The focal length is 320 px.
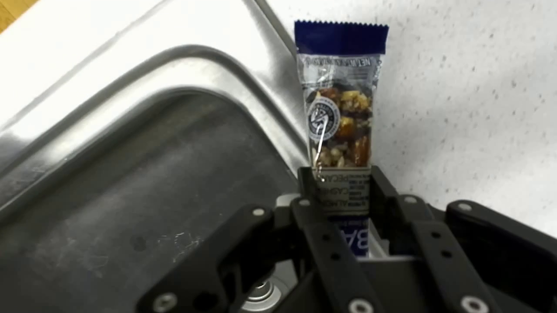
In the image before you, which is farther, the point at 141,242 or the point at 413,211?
the point at 141,242

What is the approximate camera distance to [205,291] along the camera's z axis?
3.31 inches

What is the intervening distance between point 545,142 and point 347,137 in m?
0.177

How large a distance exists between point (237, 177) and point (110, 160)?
143 millimetres

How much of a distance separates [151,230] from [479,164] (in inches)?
13.92

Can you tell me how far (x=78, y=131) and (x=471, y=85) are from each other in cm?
26.7

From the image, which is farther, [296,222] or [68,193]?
[68,193]

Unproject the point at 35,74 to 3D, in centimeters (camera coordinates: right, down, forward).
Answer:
(-15.6, -5.0, 20.1)

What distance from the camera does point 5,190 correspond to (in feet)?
0.756

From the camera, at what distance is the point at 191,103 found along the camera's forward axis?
1.099ft

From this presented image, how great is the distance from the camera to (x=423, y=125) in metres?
0.220

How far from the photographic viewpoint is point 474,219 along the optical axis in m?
0.115

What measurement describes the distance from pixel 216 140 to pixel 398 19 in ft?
0.729

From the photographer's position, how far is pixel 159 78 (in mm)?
207

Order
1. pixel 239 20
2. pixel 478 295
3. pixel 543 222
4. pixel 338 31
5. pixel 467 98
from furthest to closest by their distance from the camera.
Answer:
pixel 543 222 → pixel 467 98 → pixel 239 20 → pixel 338 31 → pixel 478 295

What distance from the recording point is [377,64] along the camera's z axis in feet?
0.471

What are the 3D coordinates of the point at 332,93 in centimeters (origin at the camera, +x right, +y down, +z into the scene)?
(2.3, -2.7, 14.5)

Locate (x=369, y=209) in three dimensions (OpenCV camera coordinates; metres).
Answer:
(0.043, 0.027, 0.153)

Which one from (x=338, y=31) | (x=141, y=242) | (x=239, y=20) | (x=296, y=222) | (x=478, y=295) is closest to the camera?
(x=478, y=295)

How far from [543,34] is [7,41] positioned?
33.5 cm

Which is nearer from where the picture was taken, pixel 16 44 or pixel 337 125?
pixel 337 125

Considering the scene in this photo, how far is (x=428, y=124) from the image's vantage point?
0.722ft

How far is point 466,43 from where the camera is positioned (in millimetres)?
202
